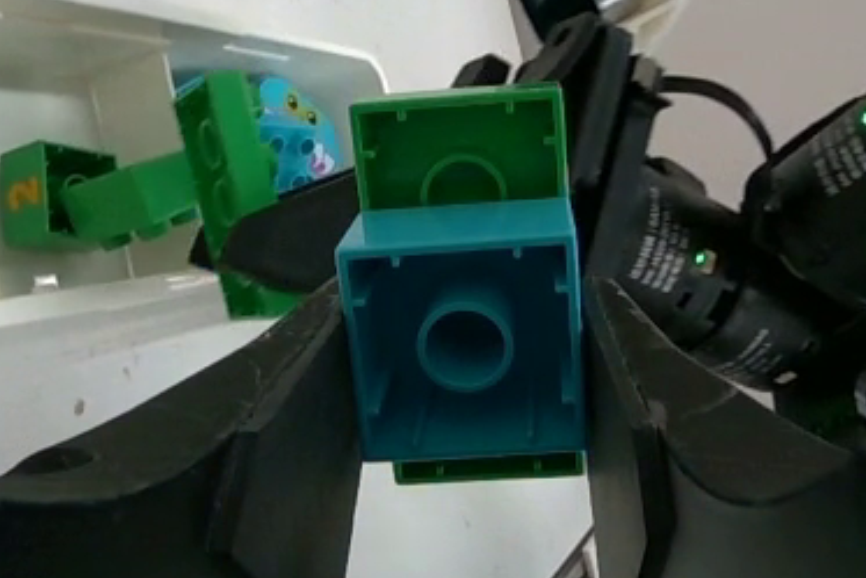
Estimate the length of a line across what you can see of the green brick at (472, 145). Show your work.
Real size ≈ 3.1 cm
Opposite edges: (356, 154), (564, 139)
Size in pixels = √((564 − 356)² + (154 − 139)²) = 209 px
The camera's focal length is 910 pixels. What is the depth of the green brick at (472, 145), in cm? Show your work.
Depth = focal length × real size ÷ size in pixels = 910 × 3.1 ÷ 209 = 13.5 cm
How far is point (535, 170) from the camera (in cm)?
14.0
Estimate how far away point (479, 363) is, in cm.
12.7
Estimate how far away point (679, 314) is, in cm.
28.8
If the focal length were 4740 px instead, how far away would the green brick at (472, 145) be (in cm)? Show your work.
Depth = focal length × real size ÷ size in pixels = 4740 × 3.1 ÷ 209 = 70.3 cm
